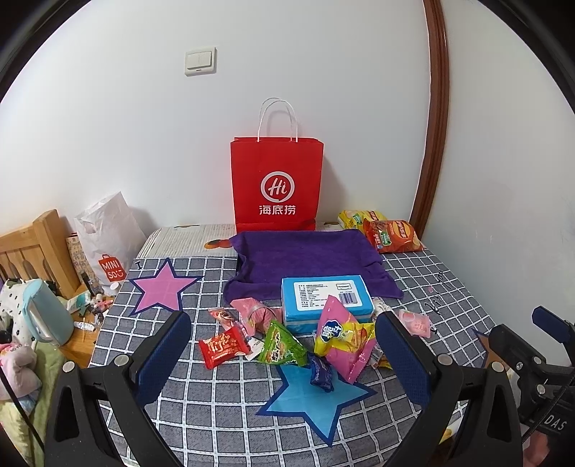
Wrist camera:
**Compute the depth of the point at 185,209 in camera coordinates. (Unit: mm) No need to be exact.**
about 650 mm

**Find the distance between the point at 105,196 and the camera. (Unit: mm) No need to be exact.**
about 559 mm

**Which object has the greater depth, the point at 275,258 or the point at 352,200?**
the point at 352,200

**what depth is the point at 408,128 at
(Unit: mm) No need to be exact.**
about 603 mm

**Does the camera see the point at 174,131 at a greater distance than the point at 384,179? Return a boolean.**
false

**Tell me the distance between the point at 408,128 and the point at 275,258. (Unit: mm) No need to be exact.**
about 645 mm

